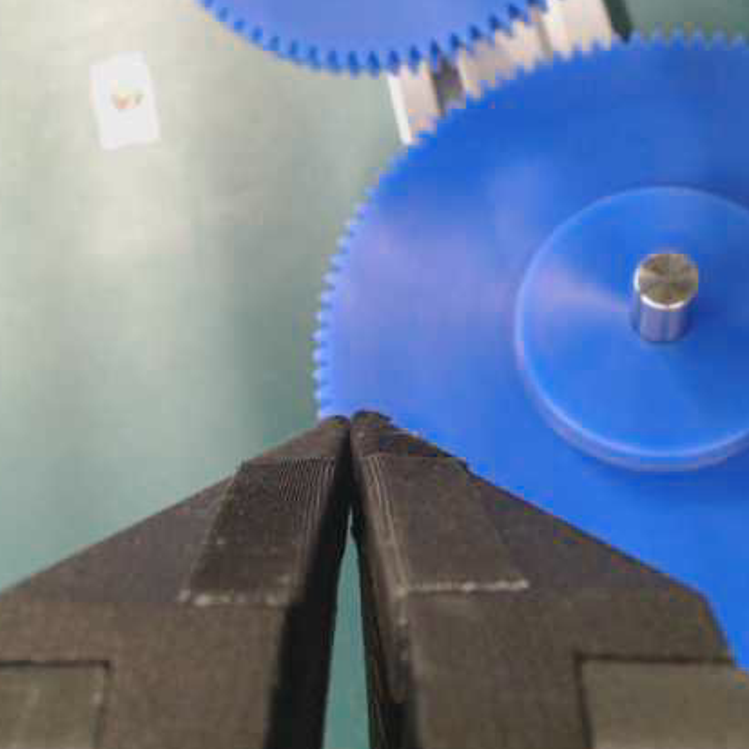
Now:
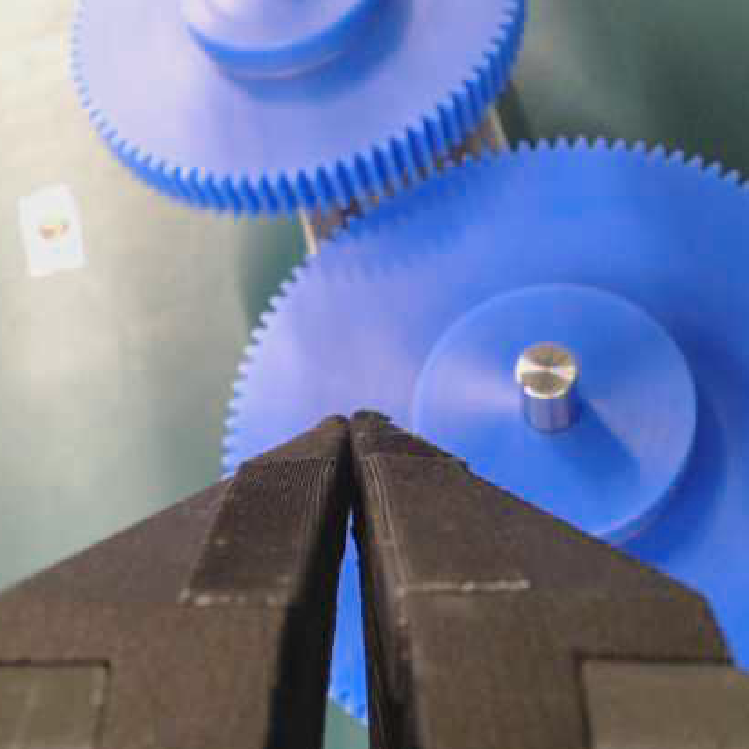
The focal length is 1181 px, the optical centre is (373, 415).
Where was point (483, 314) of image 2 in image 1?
[593, 215]
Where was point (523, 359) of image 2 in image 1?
[641, 267]
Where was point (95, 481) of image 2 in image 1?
[168, 364]
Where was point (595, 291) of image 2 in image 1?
[713, 196]
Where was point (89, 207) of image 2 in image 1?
[164, 78]
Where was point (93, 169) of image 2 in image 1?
[168, 37]
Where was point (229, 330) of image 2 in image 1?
[308, 215]
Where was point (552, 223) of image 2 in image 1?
[666, 121]
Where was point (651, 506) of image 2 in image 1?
out of view
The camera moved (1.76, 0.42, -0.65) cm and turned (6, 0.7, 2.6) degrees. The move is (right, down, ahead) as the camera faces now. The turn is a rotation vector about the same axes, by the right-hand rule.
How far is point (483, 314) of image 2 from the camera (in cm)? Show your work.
Same point in image 1: (593, 215)
Lens distortion: small
Without the rotation = (593, 215) rotated by (-6, -0.7, -2.6) degrees = (569, 331)
Parallax in x = 569 - 483 = 86 px
Pixels from centre = 569 - 373 = 196 px
Depth = (focal length * move right - pixels from centre * move ahead) / parallax = (1181 * 1.76 - 196 * (-0.65)) / 86 = (2078.56 - (-127.4)) / 86 = 2205.96 / 86 = 25.7 cm
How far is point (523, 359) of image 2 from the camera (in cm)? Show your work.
Same point in image 1: (641, 267)
Lens distortion: small
Without the rotation = (641, 267) rotated by (-6, -0.7, -2.6) degrees = (620, 380)
Parallax in x = 620 - 523 = 97 px
Pixels from centre = 620 - 373 = 247 px
Depth = (focal length * move right - pixels from centre * move ahead) / parallax = (1181 * 1.76 - 247 * (-0.65)) / 97 = (2078.56 - (-160.55)) / 97 = 2239.11 / 97 = 23.1 cm
